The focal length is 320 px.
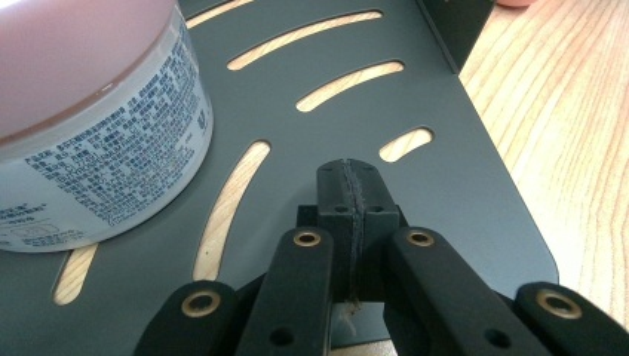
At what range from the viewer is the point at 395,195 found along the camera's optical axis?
0.116 metres

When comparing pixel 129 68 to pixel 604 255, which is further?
pixel 604 255

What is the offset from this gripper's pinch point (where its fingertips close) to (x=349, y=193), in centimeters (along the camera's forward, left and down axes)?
(-3.2, 0.1, -0.4)

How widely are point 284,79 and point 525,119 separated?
0.350 feet

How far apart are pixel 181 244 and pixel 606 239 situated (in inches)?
5.68

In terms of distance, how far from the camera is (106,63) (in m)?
0.066

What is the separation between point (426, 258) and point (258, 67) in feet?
0.386

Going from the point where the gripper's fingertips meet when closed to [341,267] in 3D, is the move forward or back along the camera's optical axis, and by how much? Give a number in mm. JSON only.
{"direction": "back", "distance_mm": 38}

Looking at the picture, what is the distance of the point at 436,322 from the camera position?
50 millimetres

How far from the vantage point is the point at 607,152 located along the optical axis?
0.130 meters

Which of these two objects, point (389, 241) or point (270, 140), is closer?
point (389, 241)

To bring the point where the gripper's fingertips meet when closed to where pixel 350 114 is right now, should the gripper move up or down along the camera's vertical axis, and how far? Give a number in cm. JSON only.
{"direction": "up", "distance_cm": 3.4}

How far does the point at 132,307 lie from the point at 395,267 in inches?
3.08

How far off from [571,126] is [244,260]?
0.145m

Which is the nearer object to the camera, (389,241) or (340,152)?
(389,241)

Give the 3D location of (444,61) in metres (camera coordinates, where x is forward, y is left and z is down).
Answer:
(0.153, -0.062, -0.056)

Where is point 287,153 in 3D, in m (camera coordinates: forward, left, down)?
(0.124, 0.011, -0.010)

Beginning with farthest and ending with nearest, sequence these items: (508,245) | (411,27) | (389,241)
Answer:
(411,27)
(508,245)
(389,241)

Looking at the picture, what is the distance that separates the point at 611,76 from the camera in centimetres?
15.4

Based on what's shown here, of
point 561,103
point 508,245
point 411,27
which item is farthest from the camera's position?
point 411,27

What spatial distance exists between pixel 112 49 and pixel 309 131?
0.247 ft

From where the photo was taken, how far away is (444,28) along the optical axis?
0.504 ft

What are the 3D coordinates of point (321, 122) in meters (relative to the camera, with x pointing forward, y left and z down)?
(0.132, -0.003, -0.023)

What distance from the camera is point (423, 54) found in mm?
155

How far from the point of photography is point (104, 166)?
0.080m

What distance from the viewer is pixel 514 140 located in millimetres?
132

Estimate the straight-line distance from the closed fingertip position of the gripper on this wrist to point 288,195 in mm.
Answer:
19
